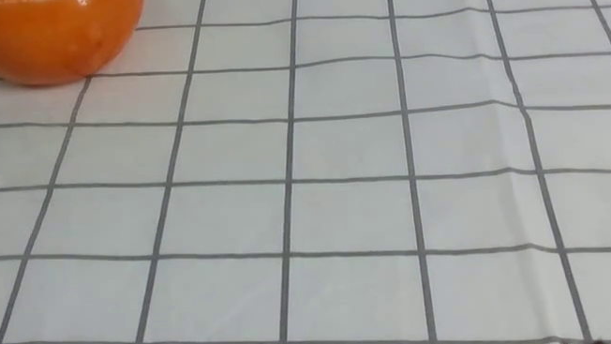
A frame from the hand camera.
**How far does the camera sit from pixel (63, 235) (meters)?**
0.316 meters.

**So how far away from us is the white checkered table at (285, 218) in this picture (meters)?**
0.318 meters.

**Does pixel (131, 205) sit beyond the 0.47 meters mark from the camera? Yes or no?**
No.

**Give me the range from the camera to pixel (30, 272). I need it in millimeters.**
303 millimeters.

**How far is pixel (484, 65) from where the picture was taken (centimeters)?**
38.9 centimeters.

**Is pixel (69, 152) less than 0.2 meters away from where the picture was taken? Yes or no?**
No.

